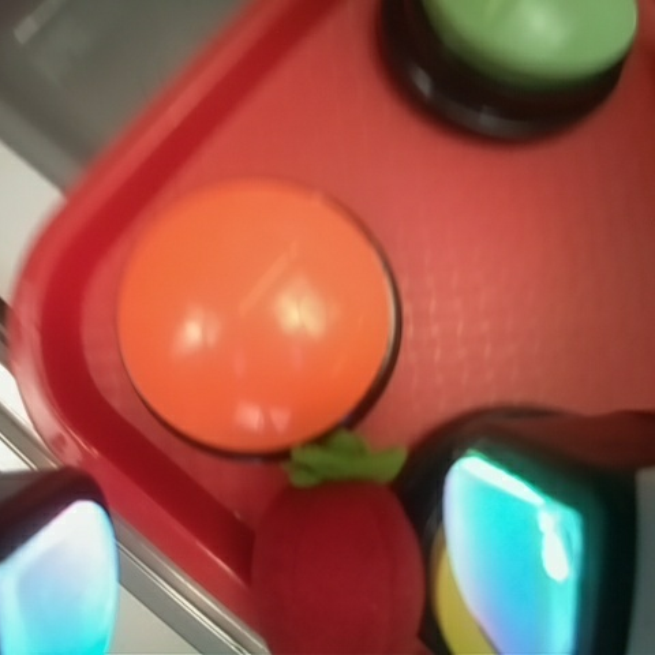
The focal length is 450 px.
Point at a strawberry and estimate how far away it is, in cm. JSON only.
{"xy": [339, 568], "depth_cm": 10.1}
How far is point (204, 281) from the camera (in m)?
0.114
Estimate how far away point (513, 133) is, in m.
0.144
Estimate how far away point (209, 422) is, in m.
0.113
